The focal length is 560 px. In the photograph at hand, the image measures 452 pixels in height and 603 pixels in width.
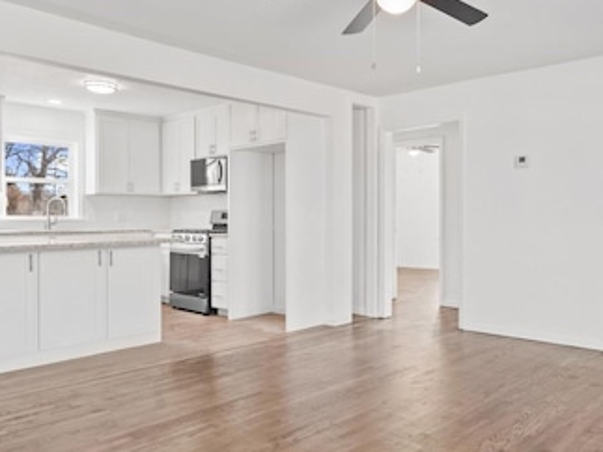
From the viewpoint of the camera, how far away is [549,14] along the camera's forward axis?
3.65m

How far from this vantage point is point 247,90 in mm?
5090

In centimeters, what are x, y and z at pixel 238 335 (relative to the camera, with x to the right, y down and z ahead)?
(-60, 108, 553)

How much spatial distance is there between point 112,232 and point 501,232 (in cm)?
506

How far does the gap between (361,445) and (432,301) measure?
4.96 m

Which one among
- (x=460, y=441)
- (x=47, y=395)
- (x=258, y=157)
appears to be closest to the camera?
(x=460, y=441)

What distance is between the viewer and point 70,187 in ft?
25.3

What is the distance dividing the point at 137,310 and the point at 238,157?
2268 millimetres

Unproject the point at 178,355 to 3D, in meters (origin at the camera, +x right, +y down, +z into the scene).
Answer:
(-1.00, 1.08, 4.71)

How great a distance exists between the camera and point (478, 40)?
4.22m

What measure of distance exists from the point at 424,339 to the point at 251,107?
125 inches

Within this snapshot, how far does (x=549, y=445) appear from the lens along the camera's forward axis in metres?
2.68

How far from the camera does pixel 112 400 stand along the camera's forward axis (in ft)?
11.7

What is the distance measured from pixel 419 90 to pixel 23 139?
16.2 ft

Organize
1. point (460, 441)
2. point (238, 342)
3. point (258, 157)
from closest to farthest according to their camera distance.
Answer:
point (460, 441) → point (238, 342) → point (258, 157)

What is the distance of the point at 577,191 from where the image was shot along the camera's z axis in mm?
4727

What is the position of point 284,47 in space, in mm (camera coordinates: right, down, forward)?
(-117, -1420, 4535)

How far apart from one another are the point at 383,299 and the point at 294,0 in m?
3.72

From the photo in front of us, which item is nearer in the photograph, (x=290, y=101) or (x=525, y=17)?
(x=525, y=17)

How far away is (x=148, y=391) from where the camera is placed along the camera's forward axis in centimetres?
375

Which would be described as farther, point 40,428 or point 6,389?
point 6,389

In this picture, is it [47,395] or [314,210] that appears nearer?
[47,395]

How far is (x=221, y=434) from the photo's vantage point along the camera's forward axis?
2960mm
